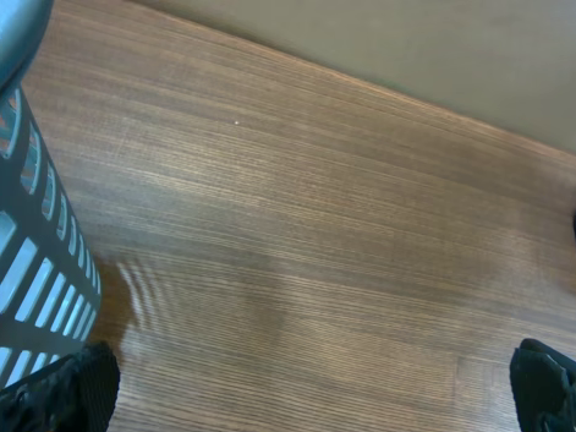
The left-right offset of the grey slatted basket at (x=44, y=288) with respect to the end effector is 120 millimetres to the left.
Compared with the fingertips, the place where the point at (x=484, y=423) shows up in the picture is lower.
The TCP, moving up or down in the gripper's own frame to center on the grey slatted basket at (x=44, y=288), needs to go 31 millimetres down.
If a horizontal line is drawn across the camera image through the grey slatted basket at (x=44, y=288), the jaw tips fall below it.
